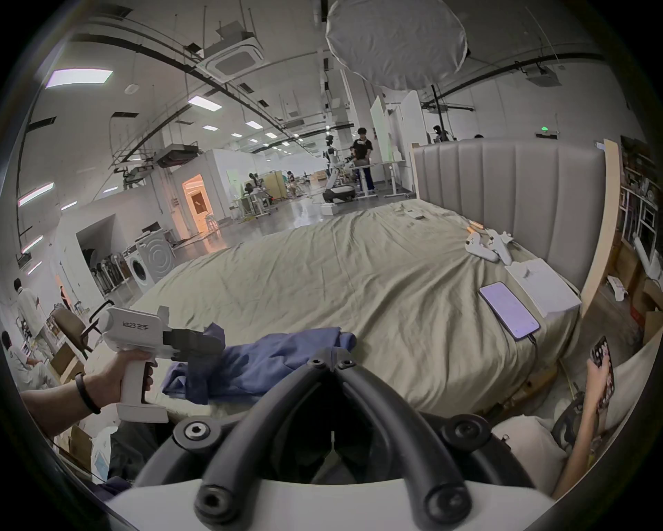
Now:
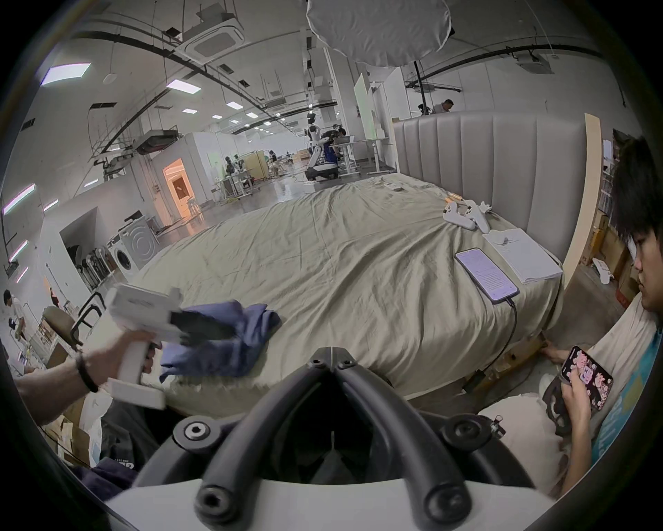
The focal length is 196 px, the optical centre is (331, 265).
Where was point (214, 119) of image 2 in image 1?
[234, 137]
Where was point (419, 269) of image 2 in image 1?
[444, 306]
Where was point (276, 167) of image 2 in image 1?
[293, 188]
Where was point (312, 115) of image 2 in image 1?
[330, 137]
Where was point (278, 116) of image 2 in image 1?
[296, 137]
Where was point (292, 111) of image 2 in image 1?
[310, 132]
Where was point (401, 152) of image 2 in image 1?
[421, 178]
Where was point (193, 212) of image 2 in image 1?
[211, 227]
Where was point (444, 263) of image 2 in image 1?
[469, 299]
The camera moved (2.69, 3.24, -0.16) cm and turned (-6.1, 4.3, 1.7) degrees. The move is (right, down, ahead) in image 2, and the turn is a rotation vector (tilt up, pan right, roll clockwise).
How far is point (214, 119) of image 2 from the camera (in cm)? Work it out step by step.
Same point in image 1: (234, 137)
Lens distortion: too large to triangulate
Depth by eye ~ 512.2 cm
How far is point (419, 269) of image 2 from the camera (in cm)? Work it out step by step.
Same point in image 1: (444, 306)
Lens distortion: too large to triangulate
Depth by eye ~ 39.8 cm
